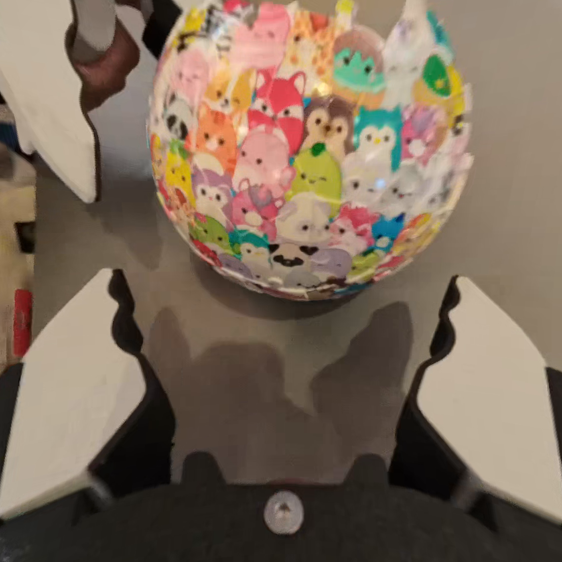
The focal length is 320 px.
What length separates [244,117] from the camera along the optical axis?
0.09m

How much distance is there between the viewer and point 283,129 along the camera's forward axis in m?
0.09

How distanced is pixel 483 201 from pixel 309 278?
0.14 meters

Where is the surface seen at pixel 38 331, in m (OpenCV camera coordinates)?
(-0.179, 0.037, 0.242)

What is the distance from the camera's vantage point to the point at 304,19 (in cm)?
8.2

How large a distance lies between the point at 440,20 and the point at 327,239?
25.3 centimetres

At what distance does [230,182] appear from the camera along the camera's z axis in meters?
0.09

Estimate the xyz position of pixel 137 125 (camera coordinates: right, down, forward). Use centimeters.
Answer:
(-12.7, -13.8, 29.2)

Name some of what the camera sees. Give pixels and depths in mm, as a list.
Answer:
- ball (309, 157): 87 mm
- grey table (548, 112): 194 mm

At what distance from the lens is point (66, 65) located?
0.13 m

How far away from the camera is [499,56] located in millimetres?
217

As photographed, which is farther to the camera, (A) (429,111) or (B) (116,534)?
(A) (429,111)

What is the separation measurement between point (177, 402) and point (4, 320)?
0.520 ft

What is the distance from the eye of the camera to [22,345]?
0.24 meters

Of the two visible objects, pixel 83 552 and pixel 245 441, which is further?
pixel 245 441

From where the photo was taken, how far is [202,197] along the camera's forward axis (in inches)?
3.96

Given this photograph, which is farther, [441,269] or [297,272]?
[441,269]

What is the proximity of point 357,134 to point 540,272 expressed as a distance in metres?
0.14
